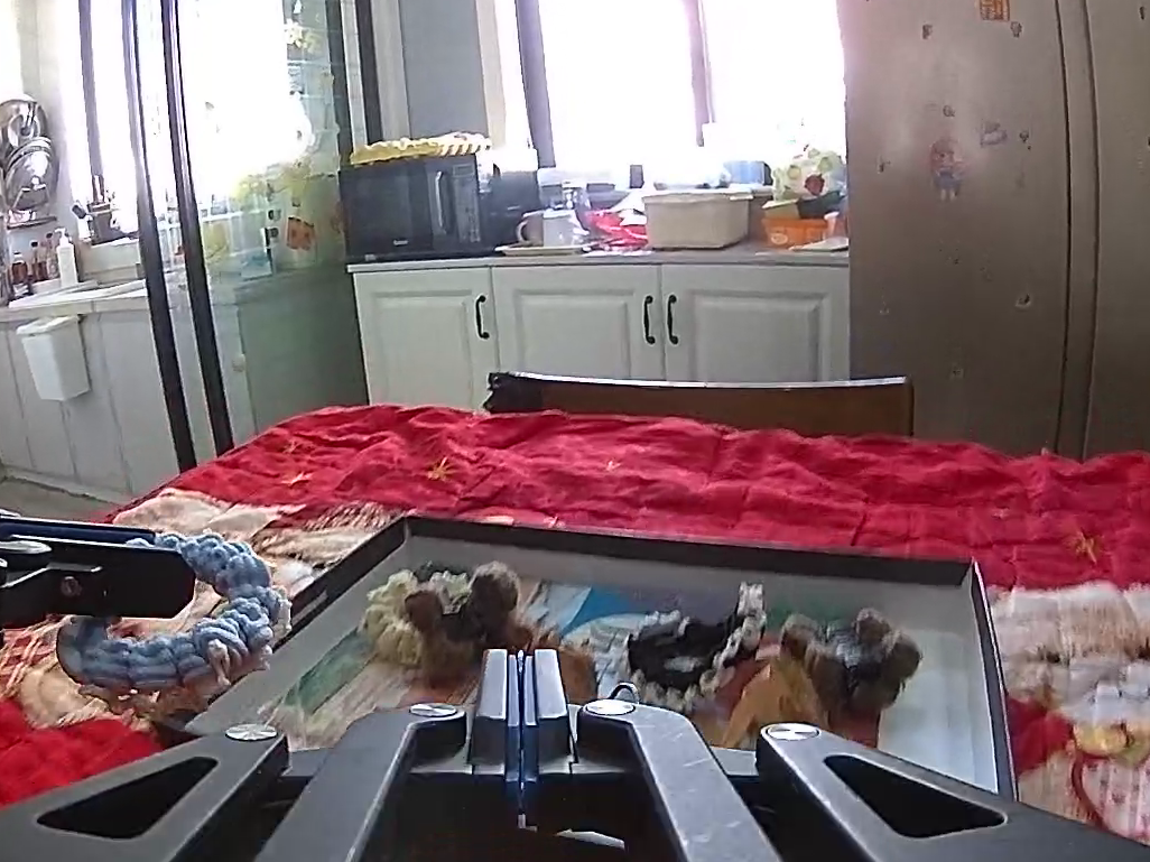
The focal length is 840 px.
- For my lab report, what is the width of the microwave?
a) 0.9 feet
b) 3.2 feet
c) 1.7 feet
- a
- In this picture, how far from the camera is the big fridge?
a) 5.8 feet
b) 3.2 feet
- b
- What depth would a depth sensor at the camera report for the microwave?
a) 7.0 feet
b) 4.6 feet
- a
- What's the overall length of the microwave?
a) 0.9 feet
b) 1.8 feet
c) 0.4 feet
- b
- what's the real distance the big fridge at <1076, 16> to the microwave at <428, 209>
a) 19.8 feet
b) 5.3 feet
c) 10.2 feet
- b
